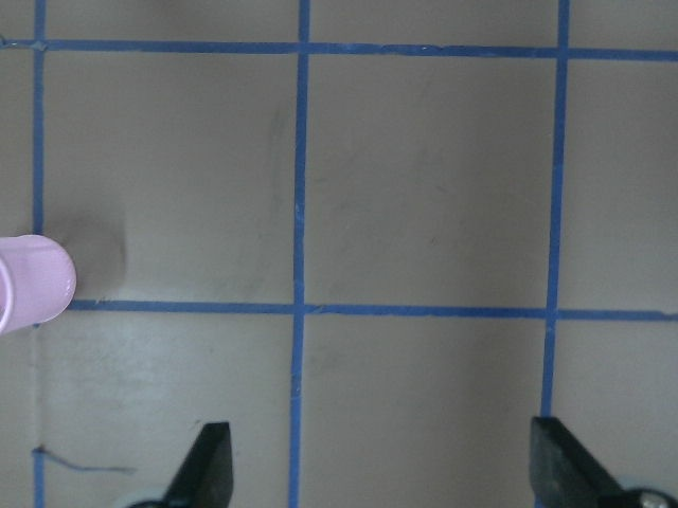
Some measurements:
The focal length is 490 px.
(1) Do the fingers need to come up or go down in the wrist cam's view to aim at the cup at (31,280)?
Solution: up
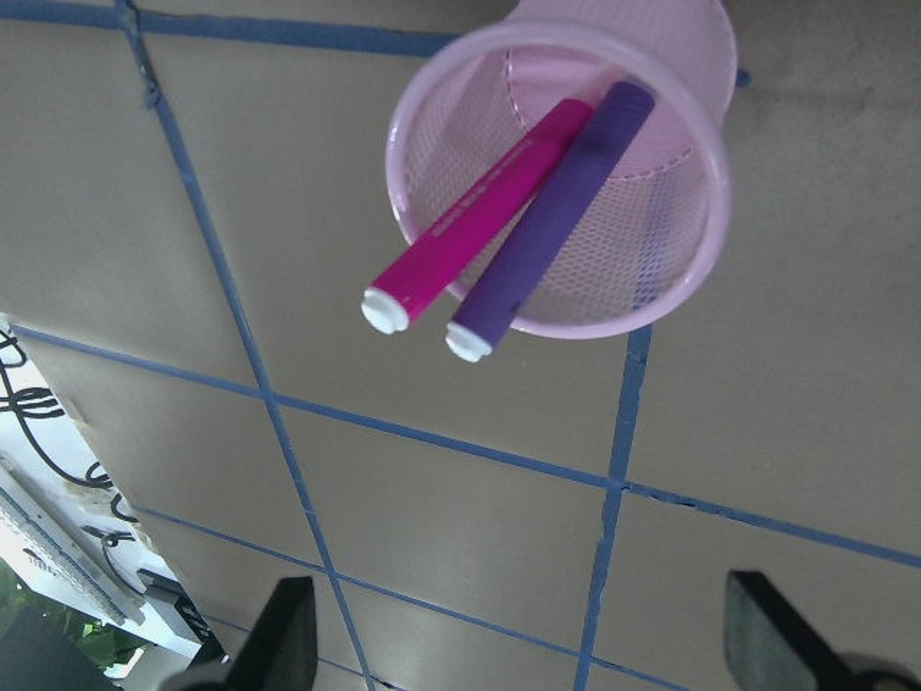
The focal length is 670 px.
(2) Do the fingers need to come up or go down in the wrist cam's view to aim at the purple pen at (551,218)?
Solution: up
